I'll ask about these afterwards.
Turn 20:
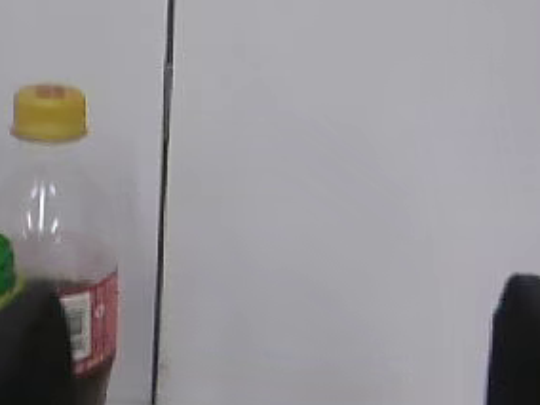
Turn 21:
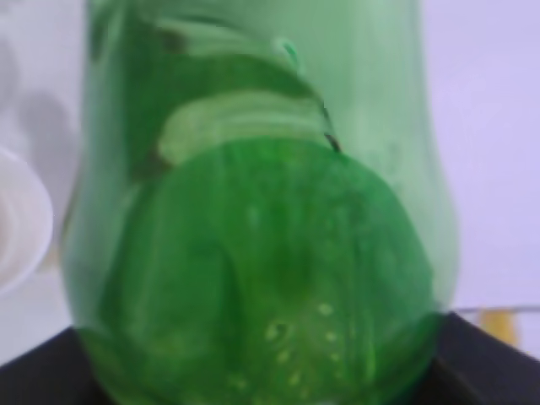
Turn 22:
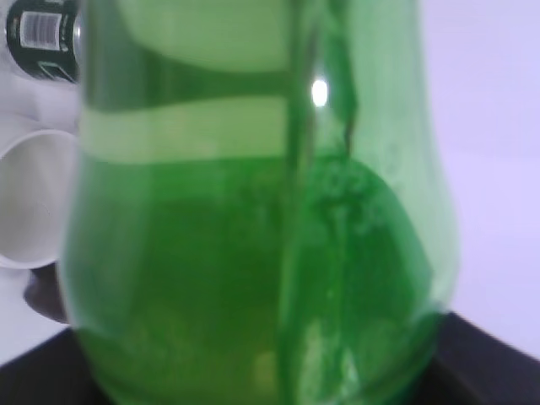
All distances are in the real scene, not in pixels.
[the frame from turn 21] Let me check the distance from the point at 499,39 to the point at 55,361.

About 391 mm, straight-line.

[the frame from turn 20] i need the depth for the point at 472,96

Roughly 515 mm.

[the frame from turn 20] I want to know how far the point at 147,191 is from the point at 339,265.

roughly 122 mm

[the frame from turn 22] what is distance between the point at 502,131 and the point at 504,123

Straight line: 6 mm.

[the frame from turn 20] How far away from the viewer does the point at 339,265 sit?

557 mm.

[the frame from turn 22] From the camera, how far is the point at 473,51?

The camera is 327 mm from the point at 473,51.

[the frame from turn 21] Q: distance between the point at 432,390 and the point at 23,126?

Estimated: 332 mm.

